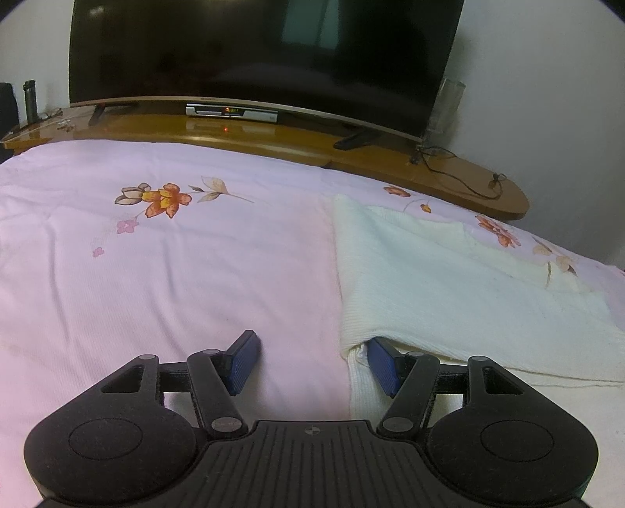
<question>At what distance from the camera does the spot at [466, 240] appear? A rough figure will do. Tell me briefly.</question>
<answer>The z-distance from the camera to the spot at [466, 240] is 11 inches.</answer>
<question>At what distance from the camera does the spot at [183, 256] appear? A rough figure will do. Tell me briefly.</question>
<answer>The z-distance from the camera to the spot at [183, 256] is 7 inches.</answer>
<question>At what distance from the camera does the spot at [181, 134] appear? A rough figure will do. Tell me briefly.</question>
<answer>The z-distance from the camera to the spot at [181, 134] is 24 inches.</answer>
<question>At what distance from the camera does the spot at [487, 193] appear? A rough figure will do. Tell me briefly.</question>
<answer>The z-distance from the camera to the spot at [487, 193] is 27 inches.</answer>
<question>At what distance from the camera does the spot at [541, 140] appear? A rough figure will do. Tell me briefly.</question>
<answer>The z-distance from the camera to the spot at [541, 140] is 32 inches.</answer>
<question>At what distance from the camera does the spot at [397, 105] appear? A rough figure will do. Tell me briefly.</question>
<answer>The z-distance from the camera to the spot at [397, 105] is 25 inches.</answer>
